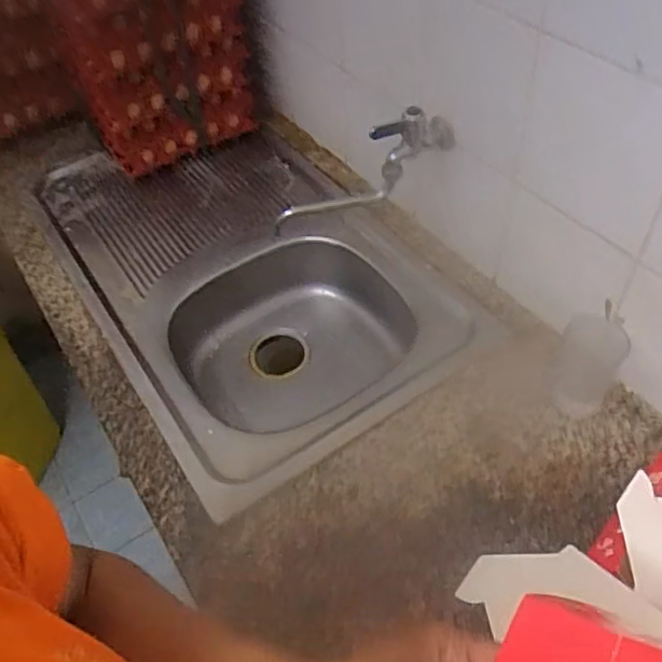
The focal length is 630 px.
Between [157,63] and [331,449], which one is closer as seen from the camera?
[331,449]

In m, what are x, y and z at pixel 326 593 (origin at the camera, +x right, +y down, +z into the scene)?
(-0.006, 0.304, 0.729)

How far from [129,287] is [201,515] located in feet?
1.57

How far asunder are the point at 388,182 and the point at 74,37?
63.4 centimetres

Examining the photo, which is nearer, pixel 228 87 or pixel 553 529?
pixel 553 529

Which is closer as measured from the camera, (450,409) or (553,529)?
(553,529)

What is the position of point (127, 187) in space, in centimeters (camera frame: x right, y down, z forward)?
(-40.4, -28.6, 125.2)

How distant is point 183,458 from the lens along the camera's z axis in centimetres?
85.3

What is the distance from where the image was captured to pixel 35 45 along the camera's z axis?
119.0 cm

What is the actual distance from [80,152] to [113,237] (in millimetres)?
278

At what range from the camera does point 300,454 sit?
0.85 metres

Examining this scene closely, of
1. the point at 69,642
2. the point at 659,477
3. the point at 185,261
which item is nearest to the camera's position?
the point at 69,642

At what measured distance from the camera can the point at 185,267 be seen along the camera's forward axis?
110.8 centimetres

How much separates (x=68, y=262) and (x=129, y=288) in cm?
13.0

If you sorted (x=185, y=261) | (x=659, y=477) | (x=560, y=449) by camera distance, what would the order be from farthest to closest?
(x=185, y=261) > (x=560, y=449) > (x=659, y=477)

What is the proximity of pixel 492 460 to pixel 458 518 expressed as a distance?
0.293ft

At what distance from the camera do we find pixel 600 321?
0.81 meters

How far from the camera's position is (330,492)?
2.630ft

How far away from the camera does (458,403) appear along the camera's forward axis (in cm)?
87.0

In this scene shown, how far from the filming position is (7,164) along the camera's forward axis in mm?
1383

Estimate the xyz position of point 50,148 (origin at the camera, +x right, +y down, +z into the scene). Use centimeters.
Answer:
(-61.5, -40.0, 138.0)

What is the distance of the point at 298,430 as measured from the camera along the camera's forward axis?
2.901ft

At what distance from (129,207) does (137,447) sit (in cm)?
57.0
